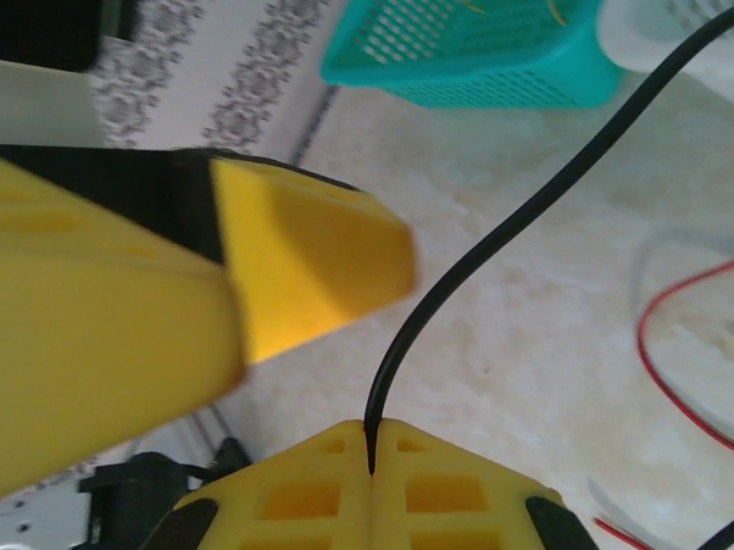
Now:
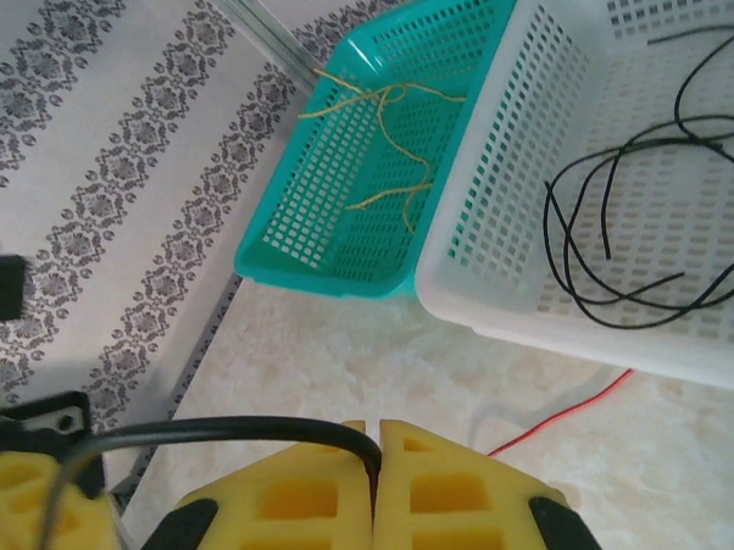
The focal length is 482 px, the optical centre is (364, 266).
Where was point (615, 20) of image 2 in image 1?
out of view
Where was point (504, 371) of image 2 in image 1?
[696, 185]
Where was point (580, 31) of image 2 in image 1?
out of view
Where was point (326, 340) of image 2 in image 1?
[428, 172]
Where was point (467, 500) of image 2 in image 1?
on the gripper
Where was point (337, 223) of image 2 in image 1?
[444, 32]
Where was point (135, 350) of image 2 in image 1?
hidden
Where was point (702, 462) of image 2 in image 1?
out of view
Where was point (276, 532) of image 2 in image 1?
on the gripper
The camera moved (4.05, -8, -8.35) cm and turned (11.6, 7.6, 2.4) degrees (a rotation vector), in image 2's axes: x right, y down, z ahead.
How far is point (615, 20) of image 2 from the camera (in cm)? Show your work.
Match in image 1: out of view, so can't triangulate
Estimated depth ≈ 42.7 cm
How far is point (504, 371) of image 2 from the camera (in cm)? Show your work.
Match in image 1: (696, 185)
Lens distortion: small
Corrected for the turn = (696, 185) rotated by (-11.6, -7.6, -2.4) degrees = (604, 275)
Disparity in x = 604 − 504 = 100 px
Pixels from centre = 604 − 364 = 240 px
Depth = (focal length × move right − pixels from centre × move ahead) / disparity = (482 × 4.05 − 240 × (-8.35)) / 100 = (1952.1 − (-2004)) / 100 = 3956.1 / 100 = 39.6 cm
